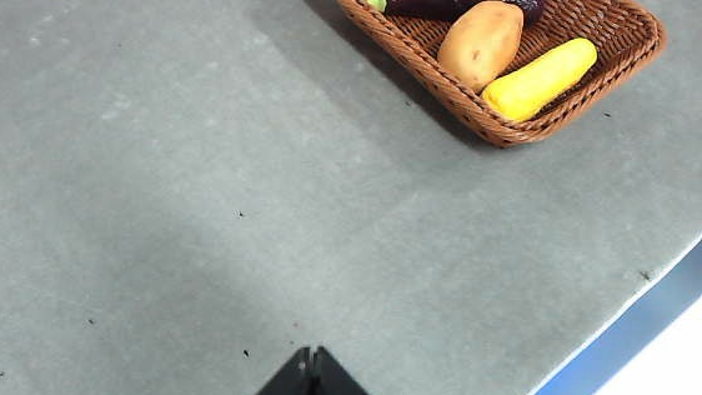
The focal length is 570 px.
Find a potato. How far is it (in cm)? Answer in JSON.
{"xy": [481, 44], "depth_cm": 47.9}
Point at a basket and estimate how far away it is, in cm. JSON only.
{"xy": [583, 6], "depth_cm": 51.1}
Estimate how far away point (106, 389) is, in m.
0.415
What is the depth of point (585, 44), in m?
0.489
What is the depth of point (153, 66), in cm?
55.5
